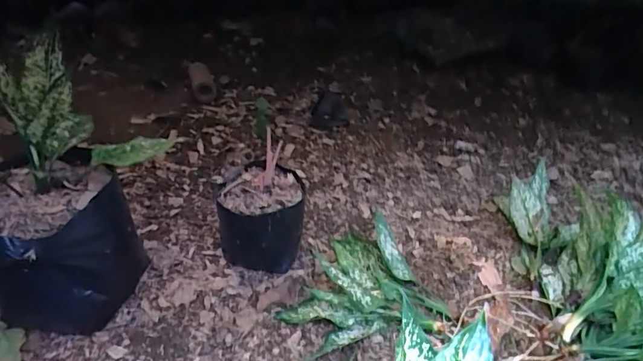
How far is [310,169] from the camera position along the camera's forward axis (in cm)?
83.5

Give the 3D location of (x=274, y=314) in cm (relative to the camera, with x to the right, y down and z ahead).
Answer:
(-6.3, 17.9, 58.0)

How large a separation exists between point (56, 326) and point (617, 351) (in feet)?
2.122

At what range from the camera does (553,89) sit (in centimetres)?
121.1

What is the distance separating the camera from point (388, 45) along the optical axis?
1.244m

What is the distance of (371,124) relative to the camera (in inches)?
39.37

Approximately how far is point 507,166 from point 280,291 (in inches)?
22.77

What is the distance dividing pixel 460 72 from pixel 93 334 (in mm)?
1074

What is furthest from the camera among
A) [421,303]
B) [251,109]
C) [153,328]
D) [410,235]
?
[251,109]

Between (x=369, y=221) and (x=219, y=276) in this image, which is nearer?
(x=219, y=276)

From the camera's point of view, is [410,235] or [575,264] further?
[410,235]

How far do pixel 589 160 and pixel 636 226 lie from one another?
460 millimetres

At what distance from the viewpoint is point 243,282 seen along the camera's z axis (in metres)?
0.613

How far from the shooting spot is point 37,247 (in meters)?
0.422

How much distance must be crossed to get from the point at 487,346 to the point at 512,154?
734 millimetres

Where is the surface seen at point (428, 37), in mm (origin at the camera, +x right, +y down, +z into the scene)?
(319, -426, 1295)

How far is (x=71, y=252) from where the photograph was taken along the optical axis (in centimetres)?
45.0

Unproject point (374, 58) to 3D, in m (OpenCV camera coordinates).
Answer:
(0.152, -0.351, 1.253)

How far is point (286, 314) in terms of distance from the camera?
581 mm

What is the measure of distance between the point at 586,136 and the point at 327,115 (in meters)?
0.639

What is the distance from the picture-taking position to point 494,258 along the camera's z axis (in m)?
0.667

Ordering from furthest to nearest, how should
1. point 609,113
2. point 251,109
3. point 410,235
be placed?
point 609,113
point 251,109
point 410,235

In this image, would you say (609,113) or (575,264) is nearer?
(575,264)
